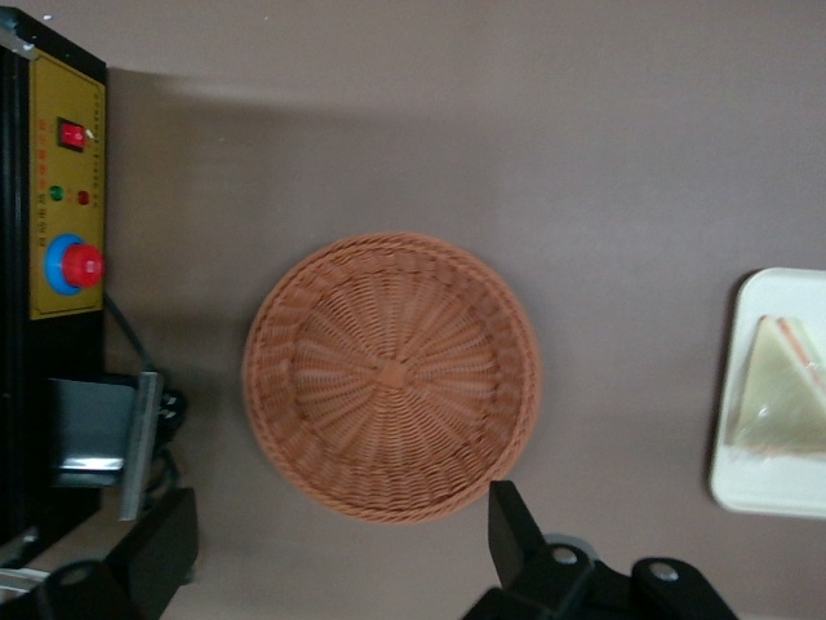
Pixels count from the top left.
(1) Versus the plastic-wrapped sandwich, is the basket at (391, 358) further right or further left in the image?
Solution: left
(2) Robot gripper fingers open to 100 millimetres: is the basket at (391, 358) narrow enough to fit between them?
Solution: nope
